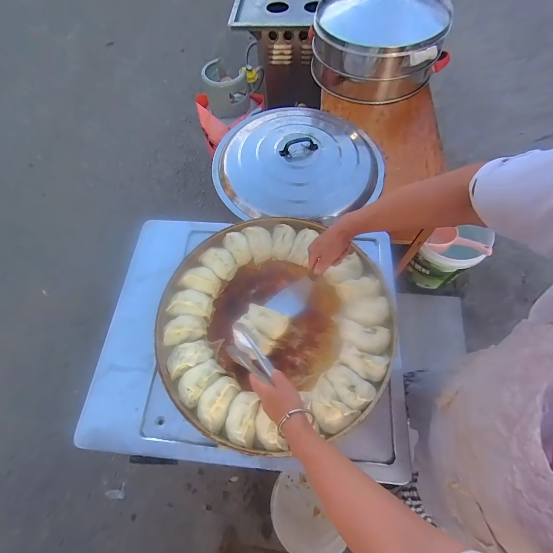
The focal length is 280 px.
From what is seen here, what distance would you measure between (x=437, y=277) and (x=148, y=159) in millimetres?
1948

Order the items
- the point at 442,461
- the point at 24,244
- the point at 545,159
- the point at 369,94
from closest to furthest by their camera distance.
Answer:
the point at 545,159 < the point at 442,461 < the point at 369,94 < the point at 24,244

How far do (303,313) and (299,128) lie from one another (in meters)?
0.656

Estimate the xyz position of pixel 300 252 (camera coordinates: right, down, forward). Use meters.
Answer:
(0.063, -0.062, 0.725)

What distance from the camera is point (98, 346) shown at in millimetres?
1457

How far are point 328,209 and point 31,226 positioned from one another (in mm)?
1917

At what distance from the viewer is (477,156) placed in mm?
1654

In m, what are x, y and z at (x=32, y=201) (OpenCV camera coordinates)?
(-1.567, -0.481, 1.802)

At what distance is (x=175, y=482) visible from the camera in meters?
1.191

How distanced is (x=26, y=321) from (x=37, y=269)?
35.6 centimetres

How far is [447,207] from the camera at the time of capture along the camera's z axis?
0.414 m

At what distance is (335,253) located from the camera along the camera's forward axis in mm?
572

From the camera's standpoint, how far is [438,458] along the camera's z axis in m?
0.573

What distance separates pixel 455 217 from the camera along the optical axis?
0.414 meters

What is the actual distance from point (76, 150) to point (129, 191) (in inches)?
17.01

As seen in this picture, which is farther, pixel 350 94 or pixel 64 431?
pixel 64 431

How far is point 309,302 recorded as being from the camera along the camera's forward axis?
2.325 feet

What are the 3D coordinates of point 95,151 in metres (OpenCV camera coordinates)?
(-1.270, -0.882, 1.971)

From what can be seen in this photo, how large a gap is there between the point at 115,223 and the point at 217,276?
158.0cm

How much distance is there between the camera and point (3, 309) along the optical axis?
5.164ft

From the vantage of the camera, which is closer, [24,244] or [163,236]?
[163,236]

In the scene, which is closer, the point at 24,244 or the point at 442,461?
the point at 442,461

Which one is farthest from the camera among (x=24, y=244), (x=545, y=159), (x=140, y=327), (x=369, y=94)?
(x=24, y=244)
